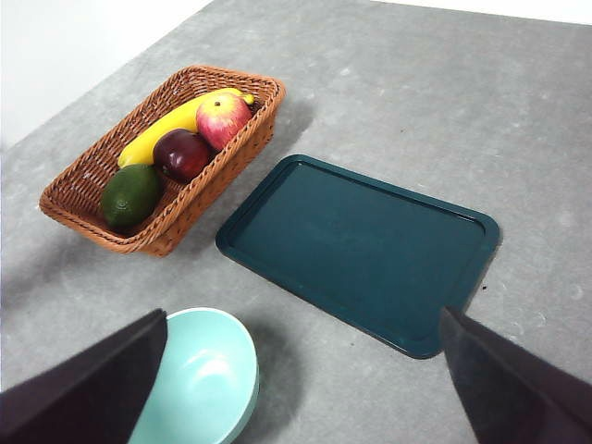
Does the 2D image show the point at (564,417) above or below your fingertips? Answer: Below
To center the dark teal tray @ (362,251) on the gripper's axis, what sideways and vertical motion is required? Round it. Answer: 6 centimeters to the right, then 11 centimeters down
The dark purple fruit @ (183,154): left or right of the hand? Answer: Left
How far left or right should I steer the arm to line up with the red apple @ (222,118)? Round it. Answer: 10 centimeters to the left
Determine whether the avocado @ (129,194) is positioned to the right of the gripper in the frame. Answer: No
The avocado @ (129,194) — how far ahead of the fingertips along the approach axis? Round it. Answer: 35 centimeters
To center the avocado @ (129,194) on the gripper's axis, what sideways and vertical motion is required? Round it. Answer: 20 centimeters to the left, then 7 centimeters down
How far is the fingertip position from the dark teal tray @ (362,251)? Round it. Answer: 30 centimeters
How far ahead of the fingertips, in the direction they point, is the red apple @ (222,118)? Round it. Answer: 41 centimeters
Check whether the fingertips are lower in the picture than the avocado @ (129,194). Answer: Yes
